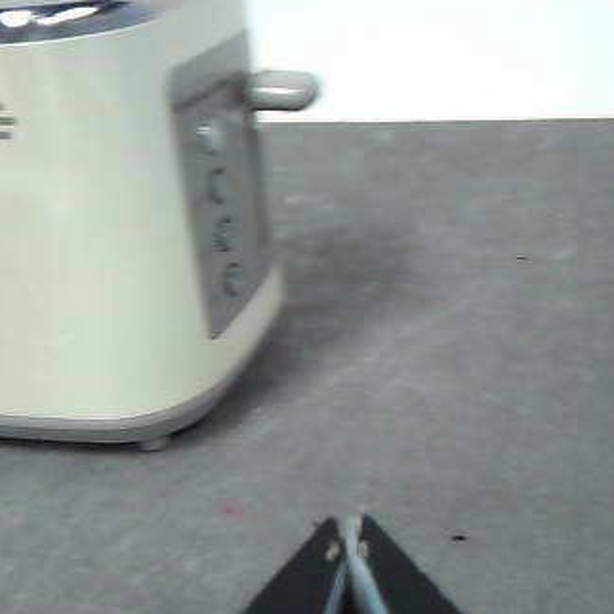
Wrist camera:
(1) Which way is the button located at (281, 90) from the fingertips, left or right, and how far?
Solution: 28 millimeters left, more or less.
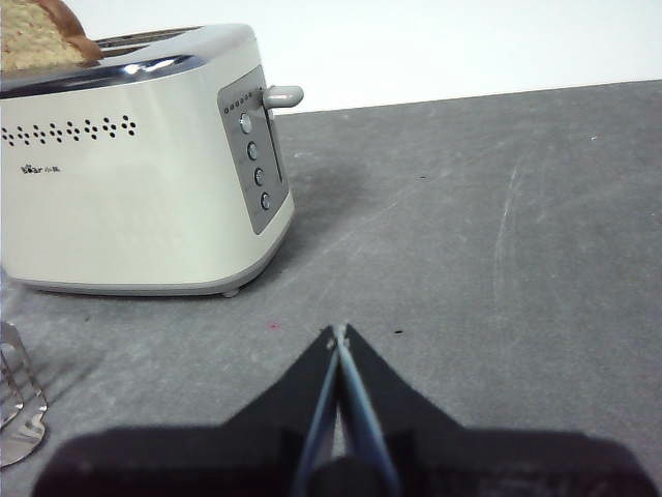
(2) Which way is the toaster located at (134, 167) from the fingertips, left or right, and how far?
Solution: 132 millimeters left, more or less.
